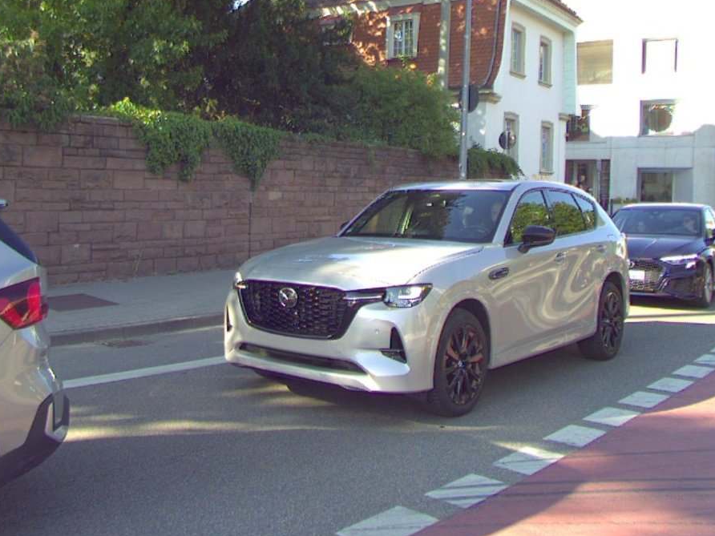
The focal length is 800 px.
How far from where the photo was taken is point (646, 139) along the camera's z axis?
46.0 meters

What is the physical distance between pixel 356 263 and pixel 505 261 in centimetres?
130

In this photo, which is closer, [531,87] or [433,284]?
[433,284]

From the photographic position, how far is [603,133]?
47.4 meters

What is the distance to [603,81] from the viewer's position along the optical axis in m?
46.8

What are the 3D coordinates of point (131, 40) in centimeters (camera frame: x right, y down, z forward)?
(-427, -414, 1438)

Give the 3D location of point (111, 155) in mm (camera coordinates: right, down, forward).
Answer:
(-3713, -1609, 11556)

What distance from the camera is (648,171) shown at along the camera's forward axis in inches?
2075

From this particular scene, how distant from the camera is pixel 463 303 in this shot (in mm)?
5837

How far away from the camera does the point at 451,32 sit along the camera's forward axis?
78.5ft

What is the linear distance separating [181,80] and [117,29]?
1777 millimetres

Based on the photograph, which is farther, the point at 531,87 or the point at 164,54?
the point at 531,87

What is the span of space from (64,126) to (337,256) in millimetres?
6646

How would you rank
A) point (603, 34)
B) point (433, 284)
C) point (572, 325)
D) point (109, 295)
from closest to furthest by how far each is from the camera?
1. point (433, 284)
2. point (572, 325)
3. point (109, 295)
4. point (603, 34)

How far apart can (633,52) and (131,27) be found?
37.7 meters

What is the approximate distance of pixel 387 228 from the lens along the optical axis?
6.82 m

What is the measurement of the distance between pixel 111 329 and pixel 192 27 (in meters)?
6.87

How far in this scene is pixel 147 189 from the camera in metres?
12.2

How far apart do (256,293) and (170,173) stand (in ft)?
23.5

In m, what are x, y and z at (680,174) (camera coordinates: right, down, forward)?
(17.16, -4.96, 45.76)

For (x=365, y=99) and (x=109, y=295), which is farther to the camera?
(x=365, y=99)

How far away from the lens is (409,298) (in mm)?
5498

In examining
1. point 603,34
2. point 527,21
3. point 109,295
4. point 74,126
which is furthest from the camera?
point 603,34
